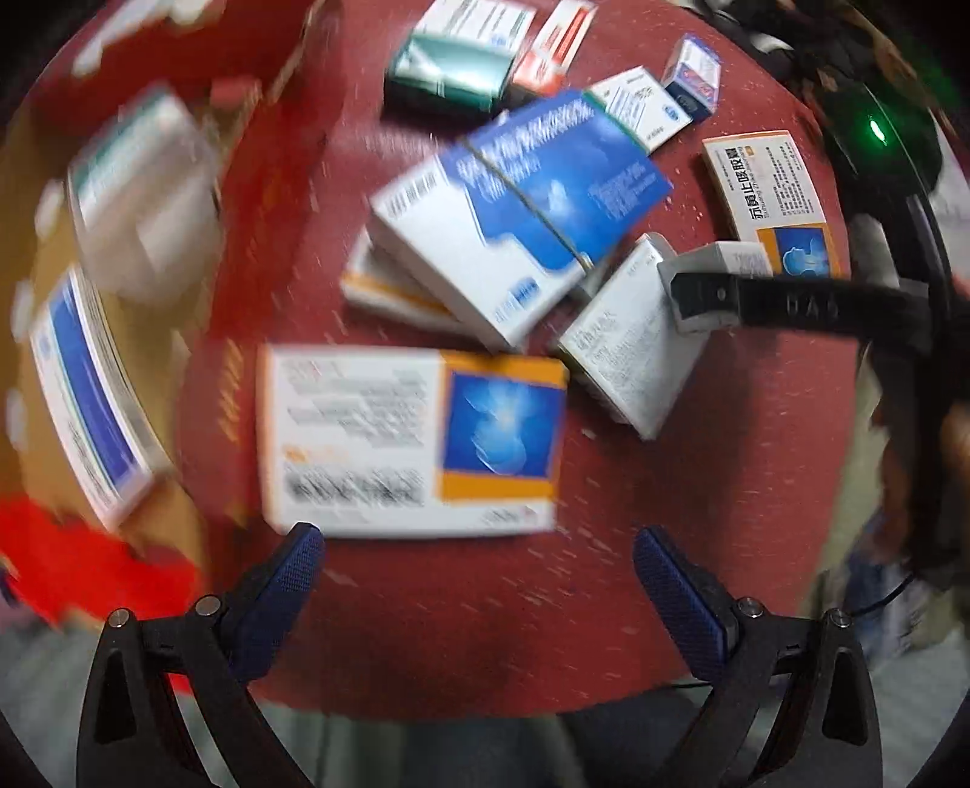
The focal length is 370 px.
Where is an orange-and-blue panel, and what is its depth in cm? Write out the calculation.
Location: (502, 427)
Edge pixels: (443, 426), (561, 429)
Size in pixels = √((561 - 443)² + (429 - 426)²) = 118 px
Actual size ≈ 5.3 cm
Distance = focal length · actual size / size in pixels = 370 · 5.3 / 118 = 16.6 cm
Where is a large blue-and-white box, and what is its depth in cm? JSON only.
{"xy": [522, 213], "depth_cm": 13.3}
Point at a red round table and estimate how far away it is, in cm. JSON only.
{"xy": [485, 637], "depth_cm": 18.6}
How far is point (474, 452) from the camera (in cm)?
15.6
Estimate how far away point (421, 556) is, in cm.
17.5
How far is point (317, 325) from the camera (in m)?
0.154
